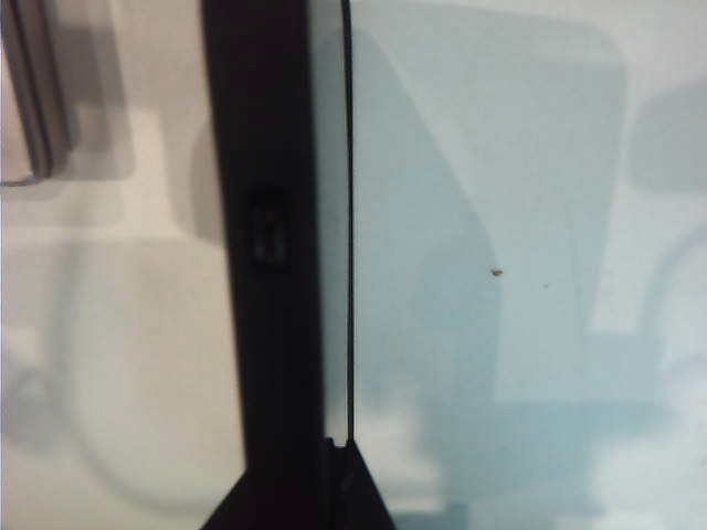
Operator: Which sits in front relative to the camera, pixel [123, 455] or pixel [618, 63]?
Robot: Pixel [618, 63].
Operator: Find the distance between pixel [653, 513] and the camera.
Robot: Around 0.152 m.
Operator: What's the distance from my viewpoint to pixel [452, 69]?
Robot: Around 0.119 m.
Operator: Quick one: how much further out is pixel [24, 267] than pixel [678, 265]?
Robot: Around 0.023 m.
